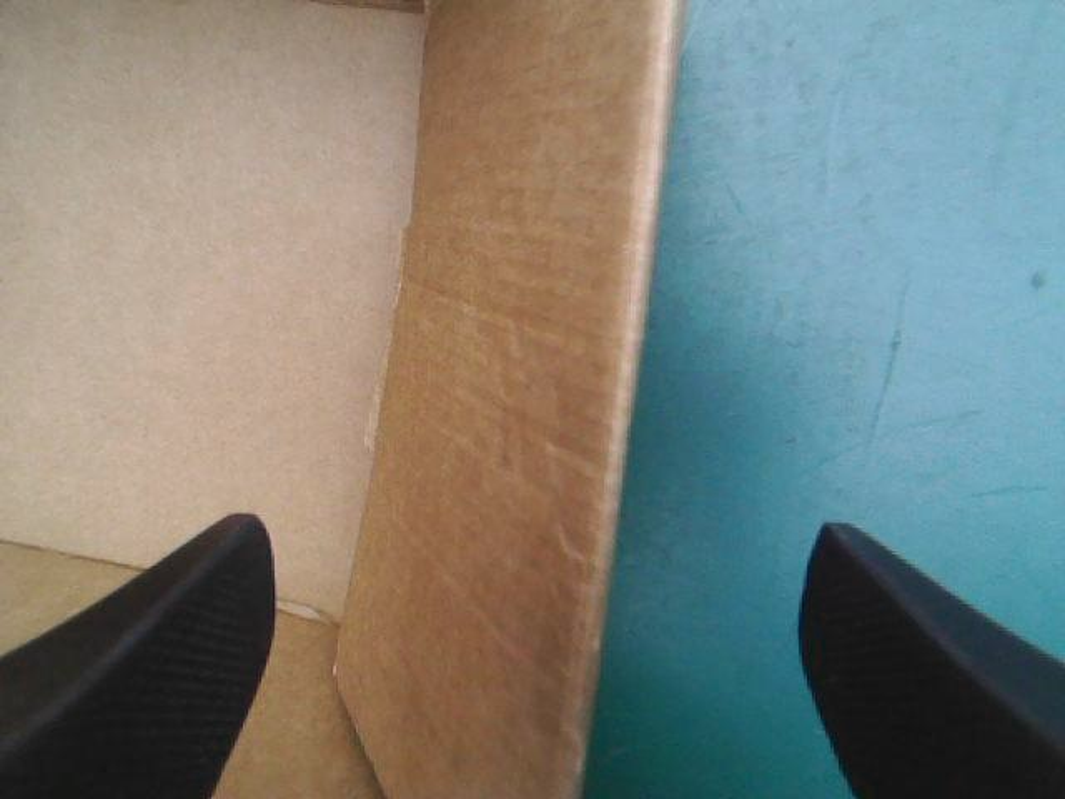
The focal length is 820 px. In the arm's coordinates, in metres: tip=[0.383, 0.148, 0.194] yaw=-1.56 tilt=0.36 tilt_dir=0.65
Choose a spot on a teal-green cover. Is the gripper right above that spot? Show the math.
Teal-green cover: pixel (856, 345)
Spot straight below the gripper: (617, 449)
Gap right in the picture ~ 0.060 m
Gap up in the picture ~ 0.030 m
Picture right, in the arm's axes = (cos(yaw), sin(yaw)) = (cos(-1.56), sin(-1.56)) = (0.011, -1.000)
Picture up, in the arm's axes = (-sin(yaw), cos(yaw)) = (1.000, 0.011)
Move = gap right * picture right + gap up * picture up = 0.060 * (0.011, -1.000) + 0.030 * (1.000, 0.011) = (0.031, -0.060) m
New position = tip + move = (0.383, 0.148) + (0.031, -0.060) = (0.414, 0.088) m
Distance to move = sqrt(0.031**2 + (-0.060)**2) = 0.068 m
Lined up (within 0.02 m)? 0.068 >= 0.02, so no
